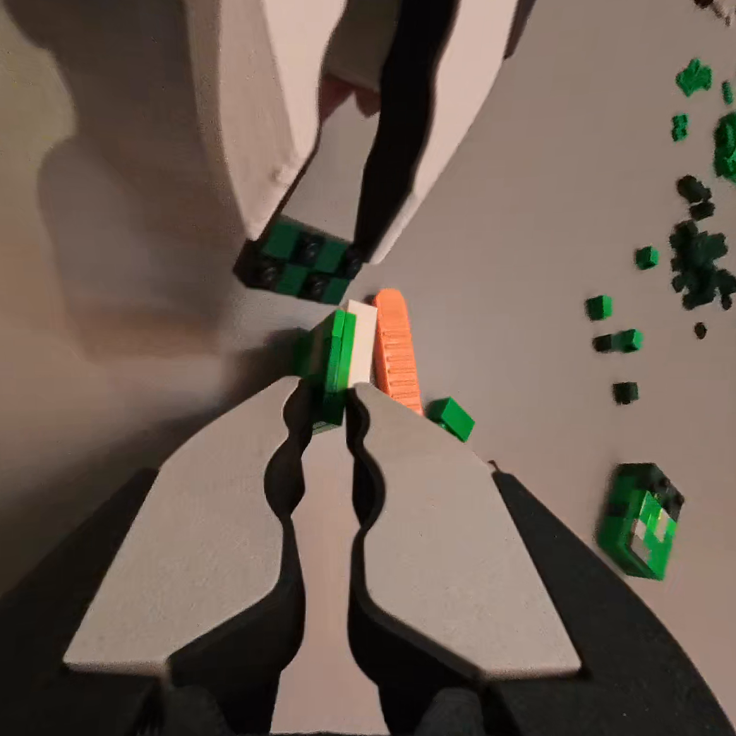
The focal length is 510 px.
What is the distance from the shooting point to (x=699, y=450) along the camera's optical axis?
33.2cm

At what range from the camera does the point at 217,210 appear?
6.33 inches

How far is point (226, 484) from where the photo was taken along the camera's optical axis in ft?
0.29

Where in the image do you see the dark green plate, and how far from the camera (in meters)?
(299, 261), 0.119 meters

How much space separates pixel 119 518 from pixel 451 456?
0.200ft

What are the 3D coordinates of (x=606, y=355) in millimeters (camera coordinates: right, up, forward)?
(124, 4, 284)

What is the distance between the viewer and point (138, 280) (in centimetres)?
14.2

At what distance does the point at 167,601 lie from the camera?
0.213ft

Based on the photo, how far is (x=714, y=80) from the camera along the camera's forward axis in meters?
0.44

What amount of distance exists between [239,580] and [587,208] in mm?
288

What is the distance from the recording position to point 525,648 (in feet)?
0.21

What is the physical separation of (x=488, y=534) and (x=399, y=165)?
0.09m

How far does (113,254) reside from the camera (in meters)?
0.14

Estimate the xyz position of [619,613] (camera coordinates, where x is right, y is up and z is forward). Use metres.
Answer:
(0.034, -0.034, 0.070)
